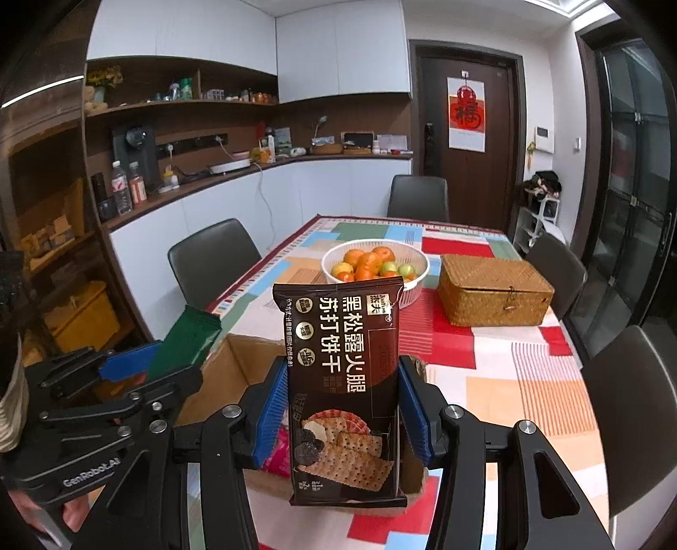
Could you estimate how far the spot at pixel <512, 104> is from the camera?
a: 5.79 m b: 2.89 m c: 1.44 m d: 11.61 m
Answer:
c
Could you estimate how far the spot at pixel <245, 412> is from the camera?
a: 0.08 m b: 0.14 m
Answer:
a
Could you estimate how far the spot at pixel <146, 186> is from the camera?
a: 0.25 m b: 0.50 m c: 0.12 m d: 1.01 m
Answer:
d
